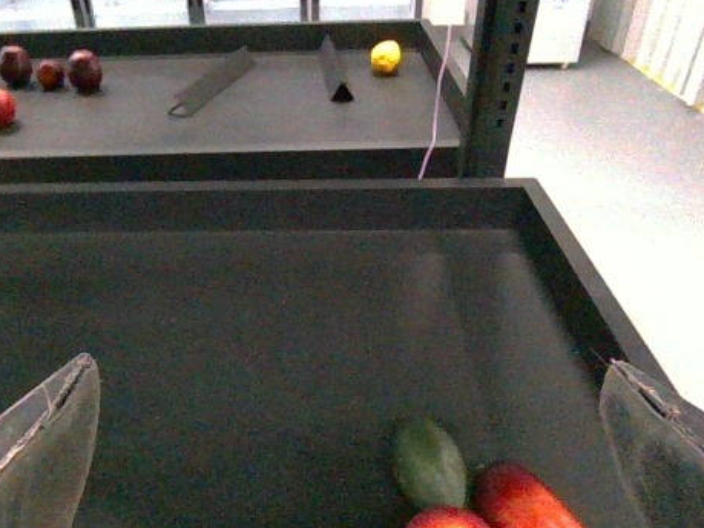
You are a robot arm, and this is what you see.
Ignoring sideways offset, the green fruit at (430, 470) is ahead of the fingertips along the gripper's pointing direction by 262 mm.
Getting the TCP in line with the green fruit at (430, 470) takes 98 mm right and 339 mm down.
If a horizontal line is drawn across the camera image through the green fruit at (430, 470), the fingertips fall above it.
